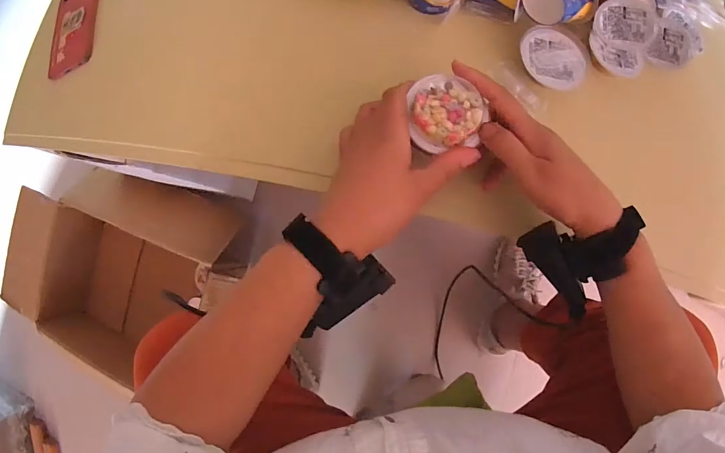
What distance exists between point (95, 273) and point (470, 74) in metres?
0.81

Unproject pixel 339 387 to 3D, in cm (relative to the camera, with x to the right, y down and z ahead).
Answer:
(-4.8, 31.4, 75.2)

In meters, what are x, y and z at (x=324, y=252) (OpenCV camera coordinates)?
(-0.026, 0.018, 0.277)

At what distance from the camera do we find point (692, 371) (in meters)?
0.21

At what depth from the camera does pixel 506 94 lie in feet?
0.96

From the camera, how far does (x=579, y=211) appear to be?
267 millimetres

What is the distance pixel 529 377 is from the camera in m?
0.73

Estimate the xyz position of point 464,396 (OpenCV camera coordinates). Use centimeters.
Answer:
(12.9, 21.2, 46.6)

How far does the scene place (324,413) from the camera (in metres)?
0.43

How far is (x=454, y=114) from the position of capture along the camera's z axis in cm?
29.4

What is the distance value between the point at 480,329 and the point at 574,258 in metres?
0.47

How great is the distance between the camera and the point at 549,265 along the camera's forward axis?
31.4 cm

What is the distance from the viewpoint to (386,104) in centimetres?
31.2

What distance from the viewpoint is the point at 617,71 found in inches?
13.46
